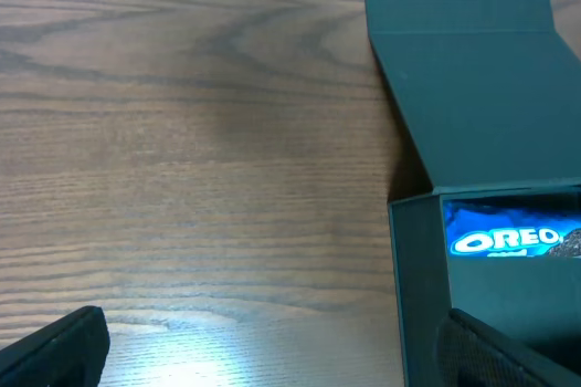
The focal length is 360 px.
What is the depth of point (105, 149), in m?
0.316
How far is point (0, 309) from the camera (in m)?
0.294
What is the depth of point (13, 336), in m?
0.293
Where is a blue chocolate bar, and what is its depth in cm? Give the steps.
Location: (490, 231)
Opposite edges: (529, 256), (532, 210)
Size in the image = √((532 - 529)² + (256 - 210)²) = 46 px
Actual size ≈ 3.8 cm
Depth = focal length · actual size / size in the image = 360 · 3.8 / 46 = 29.7 cm
